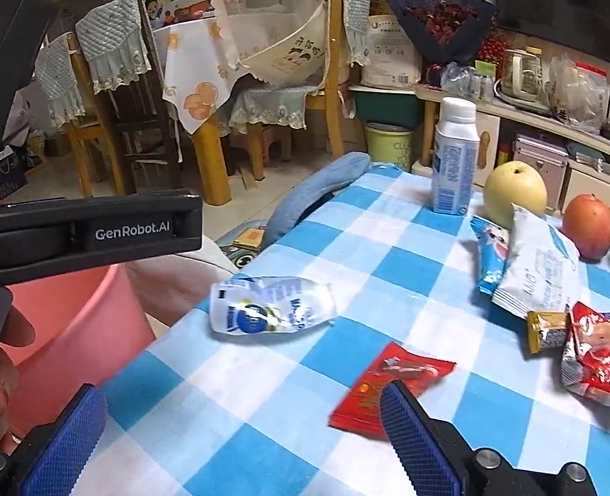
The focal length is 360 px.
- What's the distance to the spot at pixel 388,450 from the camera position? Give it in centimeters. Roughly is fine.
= 18
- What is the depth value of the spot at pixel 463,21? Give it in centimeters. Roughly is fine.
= 106
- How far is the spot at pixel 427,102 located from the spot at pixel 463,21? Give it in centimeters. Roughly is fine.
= 39
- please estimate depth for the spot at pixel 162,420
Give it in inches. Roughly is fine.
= 8
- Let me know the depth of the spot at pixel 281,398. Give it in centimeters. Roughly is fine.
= 21
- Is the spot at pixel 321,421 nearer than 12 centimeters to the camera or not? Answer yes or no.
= no
